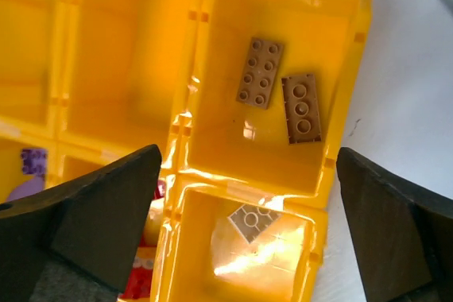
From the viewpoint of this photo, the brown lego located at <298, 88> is 287 mm away.
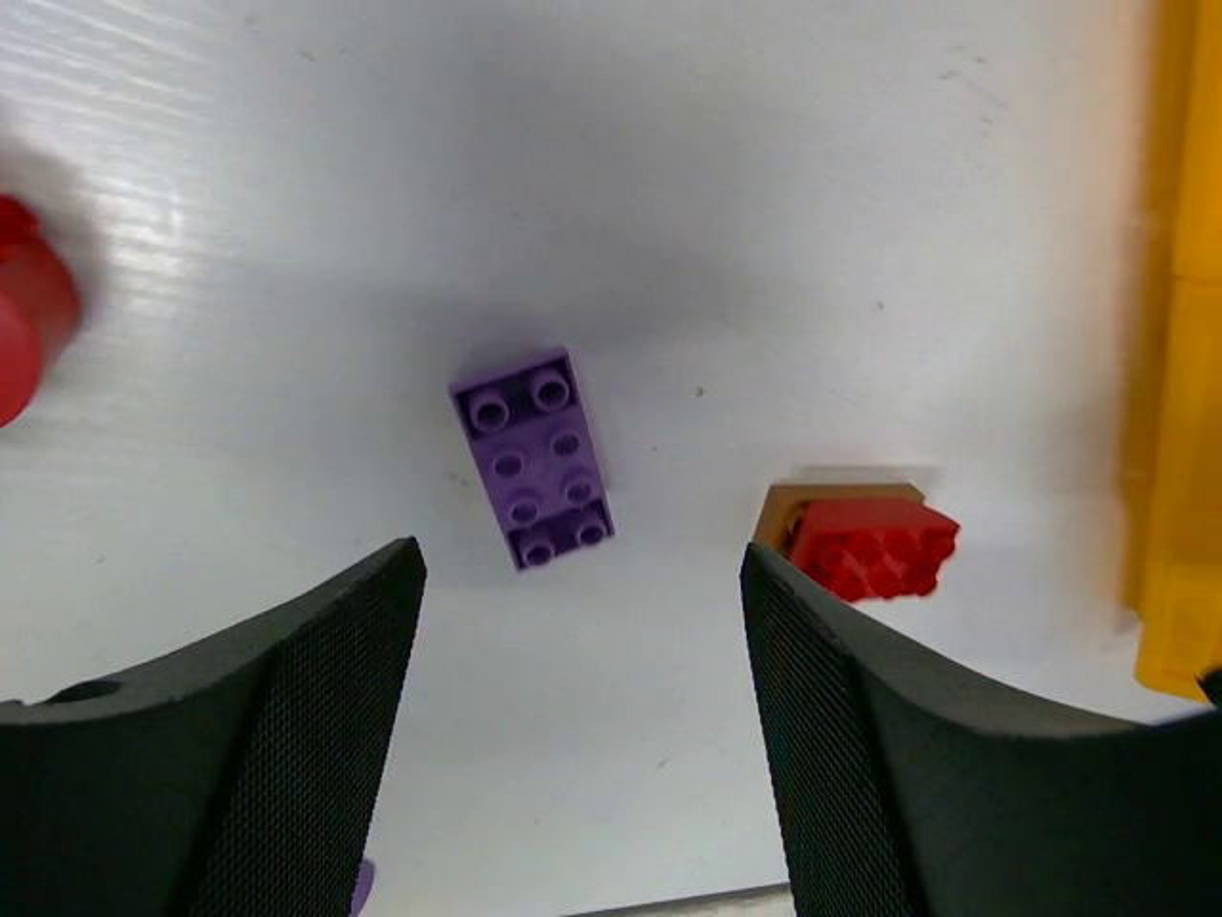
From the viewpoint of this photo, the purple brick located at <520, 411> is 192 mm away.
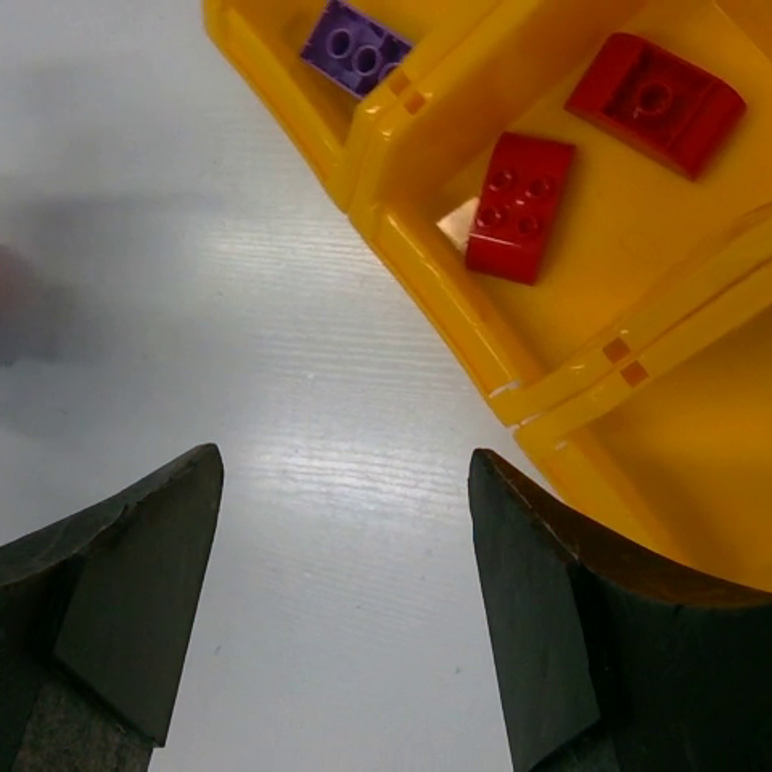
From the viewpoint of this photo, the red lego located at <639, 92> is 246 mm away.
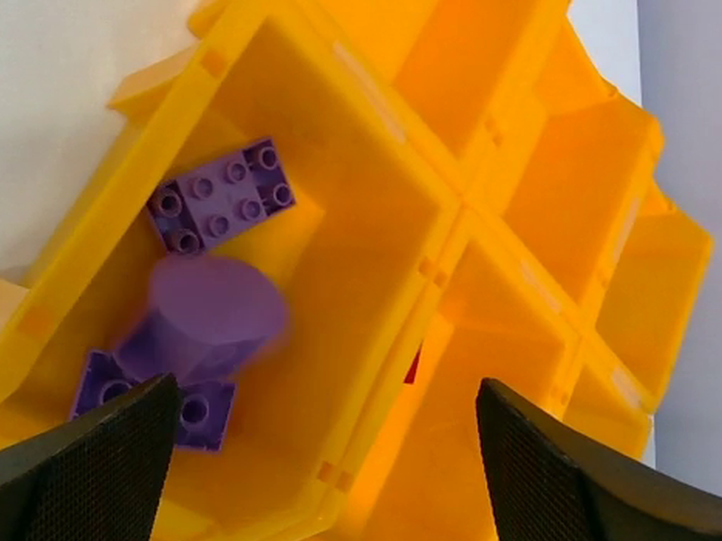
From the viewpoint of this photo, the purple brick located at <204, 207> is 236 mm away.
